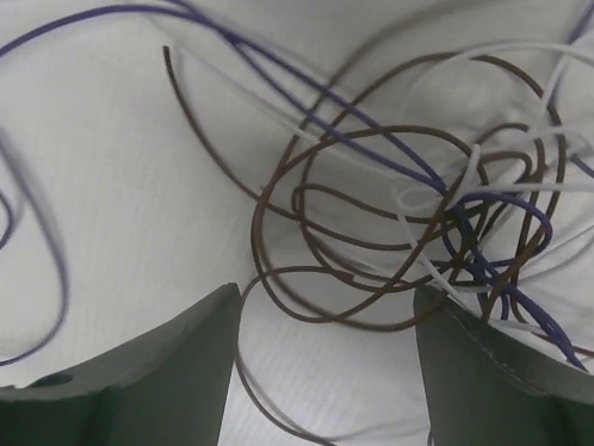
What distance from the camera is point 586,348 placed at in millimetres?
167

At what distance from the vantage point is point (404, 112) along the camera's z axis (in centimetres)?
15.4

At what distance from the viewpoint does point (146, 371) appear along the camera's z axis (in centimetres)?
8.4

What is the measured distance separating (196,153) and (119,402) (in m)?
0.110

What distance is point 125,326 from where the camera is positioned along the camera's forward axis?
0.189 m

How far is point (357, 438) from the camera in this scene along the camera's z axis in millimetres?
190

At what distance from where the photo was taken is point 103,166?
172 millimetres

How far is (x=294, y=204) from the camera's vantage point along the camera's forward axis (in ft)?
0.548

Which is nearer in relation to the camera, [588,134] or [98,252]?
[588,134]

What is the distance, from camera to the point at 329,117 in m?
0.158

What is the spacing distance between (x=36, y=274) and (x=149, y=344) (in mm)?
112

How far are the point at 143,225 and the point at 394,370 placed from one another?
11.0 cm

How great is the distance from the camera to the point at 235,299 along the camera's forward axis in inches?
5.92

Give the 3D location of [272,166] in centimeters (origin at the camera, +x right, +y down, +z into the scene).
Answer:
(-0.8, -2.0, 16.4)

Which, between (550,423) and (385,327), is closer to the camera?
(550,423)

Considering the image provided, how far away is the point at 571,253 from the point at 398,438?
0.100m

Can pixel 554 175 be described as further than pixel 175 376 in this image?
Yes

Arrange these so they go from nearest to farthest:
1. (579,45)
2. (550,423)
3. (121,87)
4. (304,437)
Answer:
1. (550,423)
2. (579,45)
3. (121,87)
4. (304,437)

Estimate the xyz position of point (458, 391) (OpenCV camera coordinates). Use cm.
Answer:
(3.6, 3.7, 10.0)

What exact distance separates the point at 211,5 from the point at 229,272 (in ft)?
0.296

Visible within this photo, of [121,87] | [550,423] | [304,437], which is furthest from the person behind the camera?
[304,437]

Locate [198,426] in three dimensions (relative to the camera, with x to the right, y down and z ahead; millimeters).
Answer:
(-23, 47, 108)

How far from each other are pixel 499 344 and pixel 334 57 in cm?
10.2
